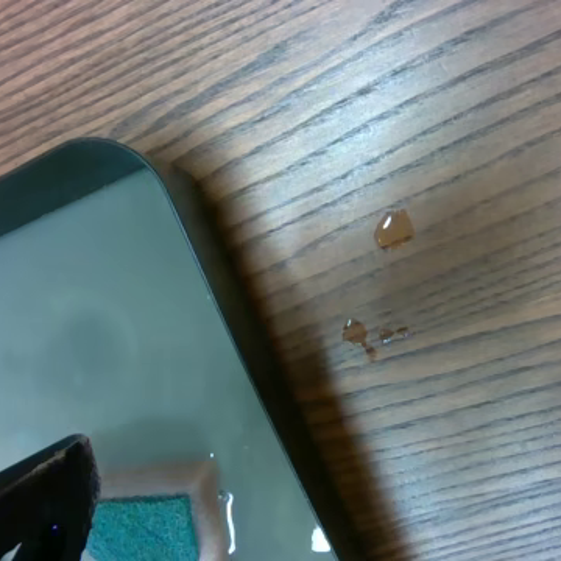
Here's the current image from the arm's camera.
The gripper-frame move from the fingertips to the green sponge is 0.075 meters to the left, 0.095 meters down and 0.064 meters forward.
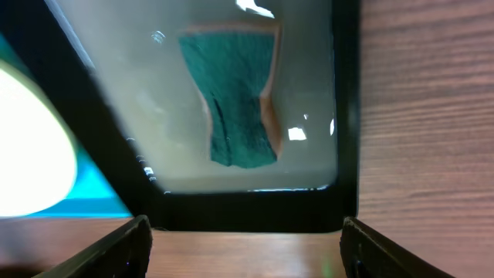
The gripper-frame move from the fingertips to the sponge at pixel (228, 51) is 0.009 meters to the left, 0.058 meters up and 0.070 meters forward.
